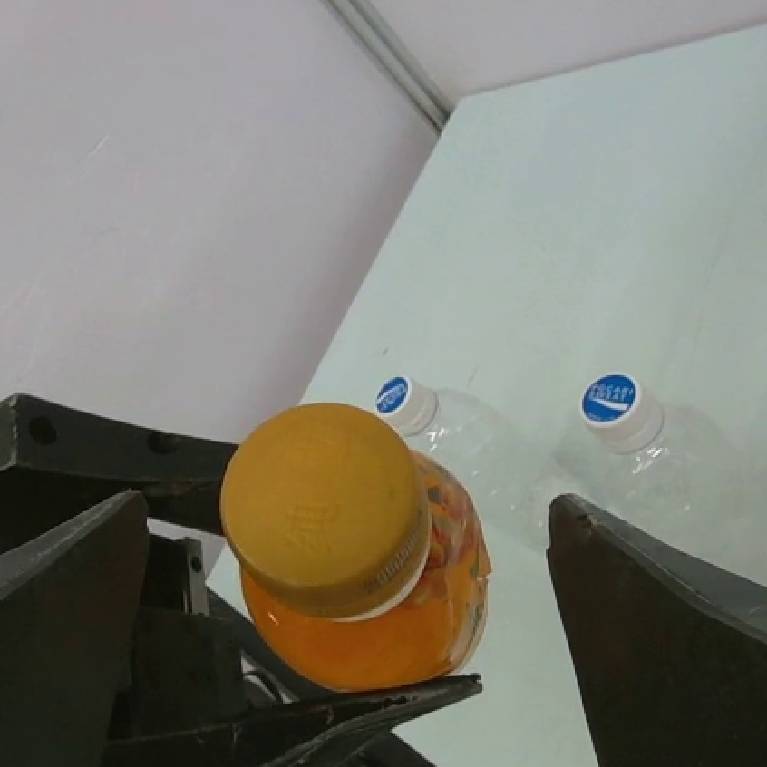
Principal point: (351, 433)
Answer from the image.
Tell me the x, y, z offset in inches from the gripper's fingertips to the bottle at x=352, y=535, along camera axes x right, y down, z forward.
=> (0.1, 0.1, -0.8)
